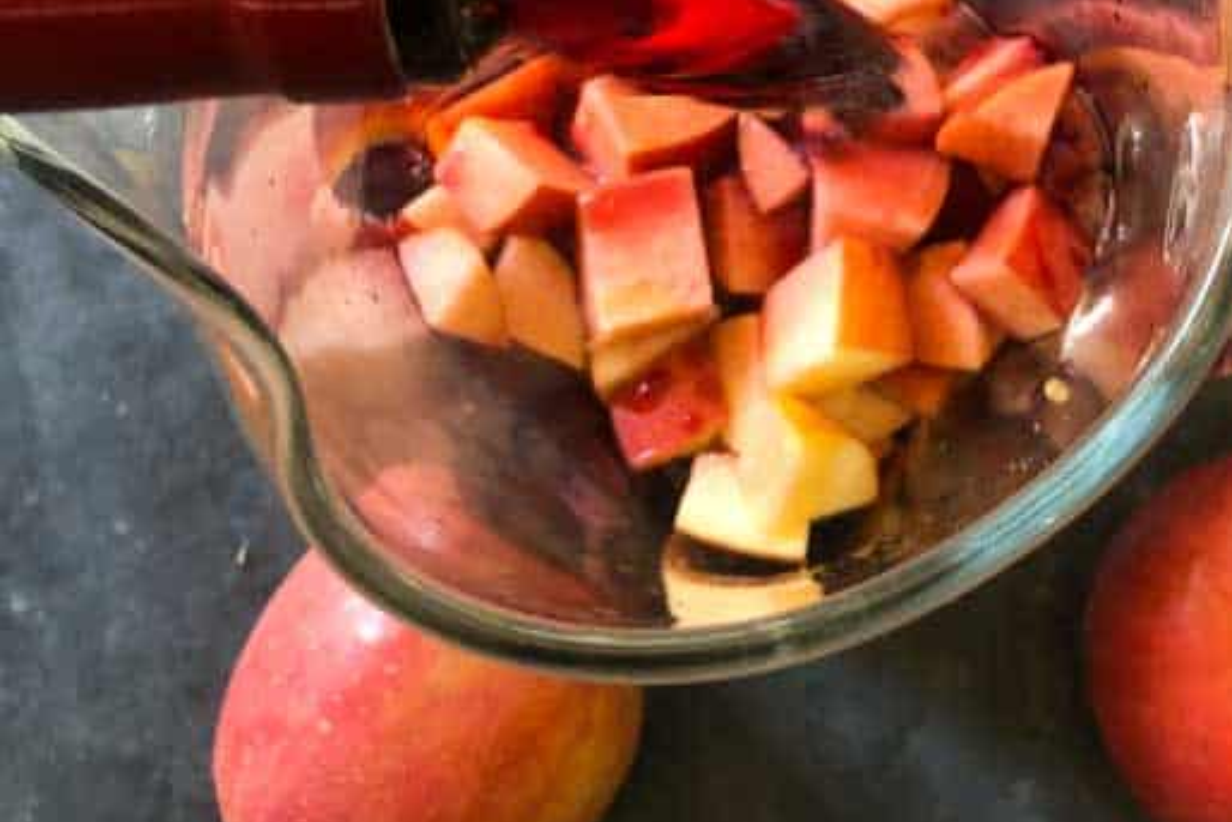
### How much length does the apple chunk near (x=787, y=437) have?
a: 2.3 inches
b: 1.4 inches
b

